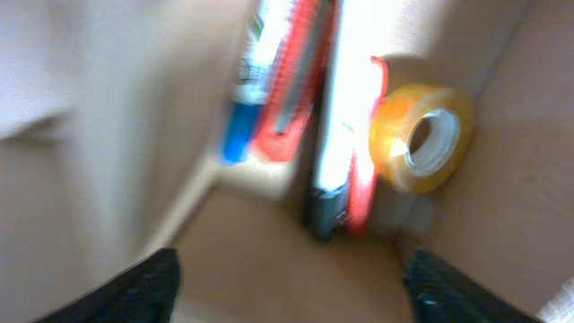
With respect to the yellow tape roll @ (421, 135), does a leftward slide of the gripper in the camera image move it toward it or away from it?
Away from it
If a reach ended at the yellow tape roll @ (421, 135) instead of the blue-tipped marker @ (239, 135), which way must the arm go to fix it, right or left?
Left
